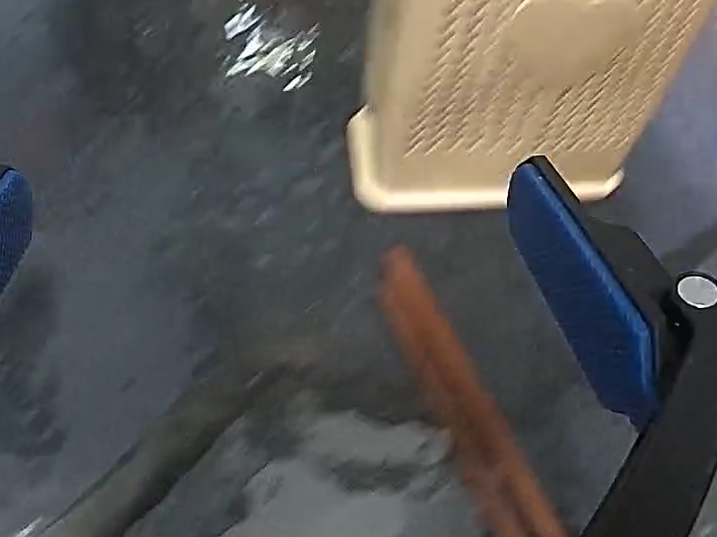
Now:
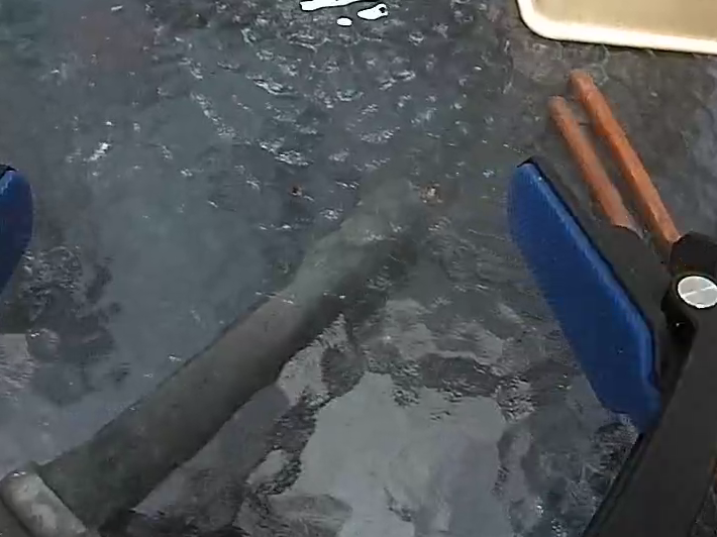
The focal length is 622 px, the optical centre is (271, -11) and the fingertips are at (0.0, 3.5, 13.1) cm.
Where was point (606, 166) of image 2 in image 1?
[424, 344]
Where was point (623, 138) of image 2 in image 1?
[441, 318]
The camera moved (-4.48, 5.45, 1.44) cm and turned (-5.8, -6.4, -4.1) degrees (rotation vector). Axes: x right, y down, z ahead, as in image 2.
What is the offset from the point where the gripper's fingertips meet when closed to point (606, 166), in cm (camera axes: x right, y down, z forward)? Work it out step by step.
Match in image 1: (424, 344)
Lens distortion: too large to triangulate
Estimated depth ≈ 19.9 cm
Right of the camera ≈ 12.4 cm
Down from the camera ≈ 6.5 cm
Offset = (right, down, depth) − fingertips = (12.4, 6.5, 19.9) − (0.0, 3.5, 13.1) = (12.4, 3.0, 6.8) cm
Between the fingers? no
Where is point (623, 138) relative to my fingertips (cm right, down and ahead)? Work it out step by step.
Match in image 1: (441, 318)
Lens distortion: too large to triangulate
Estimated depth ≈ 19.9 cm
Right of the camera ≈ 13.1 cm
Down from the camera ≈ 5.5 cm
Offset = (right, down, depth) − fingertips = (13.1, 5.5, 19.9) − (0.0, 3.5, 13.1) = (13.1, 2.0, 6.8) cm
Between the fingers? no
